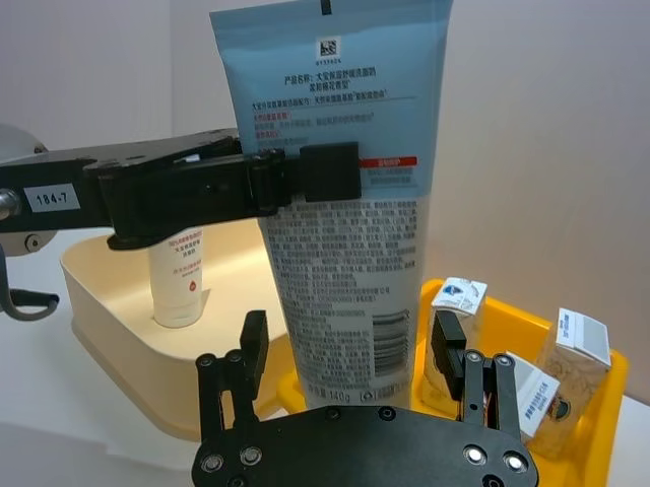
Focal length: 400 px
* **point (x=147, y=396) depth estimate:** 29.9 centimeters
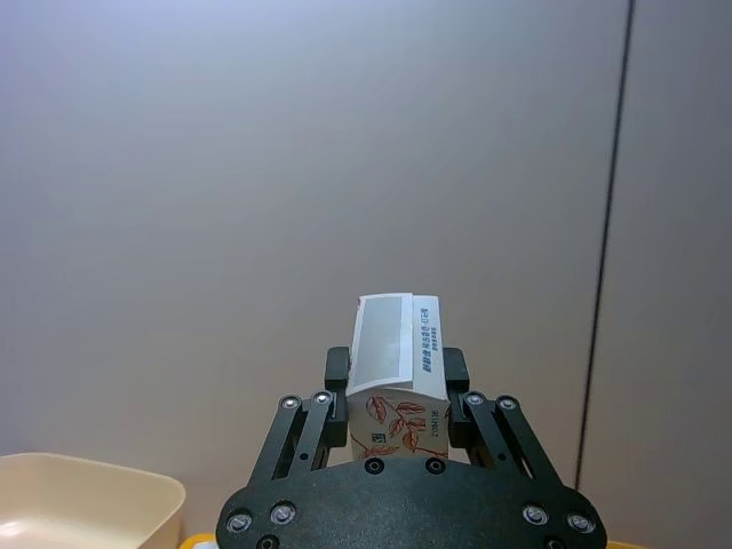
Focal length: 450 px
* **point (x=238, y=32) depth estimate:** 45.7 centimeters
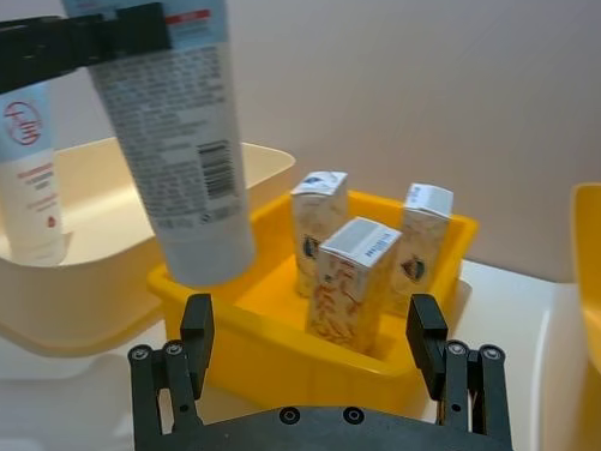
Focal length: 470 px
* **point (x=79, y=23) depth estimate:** 17.0 centimeters
